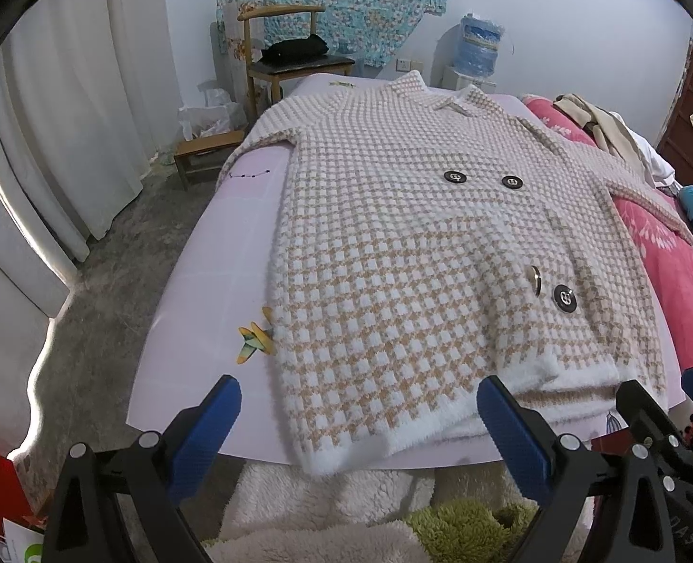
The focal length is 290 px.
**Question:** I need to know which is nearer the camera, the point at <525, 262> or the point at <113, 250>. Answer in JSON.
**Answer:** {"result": "point at <525, 262>"}

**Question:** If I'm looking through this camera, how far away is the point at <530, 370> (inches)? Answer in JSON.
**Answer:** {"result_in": 5.9}

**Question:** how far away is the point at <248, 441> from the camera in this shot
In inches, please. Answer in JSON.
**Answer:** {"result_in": 6.5}

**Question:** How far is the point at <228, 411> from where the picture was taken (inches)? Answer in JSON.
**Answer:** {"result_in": 3.7}

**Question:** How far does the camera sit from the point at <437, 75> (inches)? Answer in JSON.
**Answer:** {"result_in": 57.6}

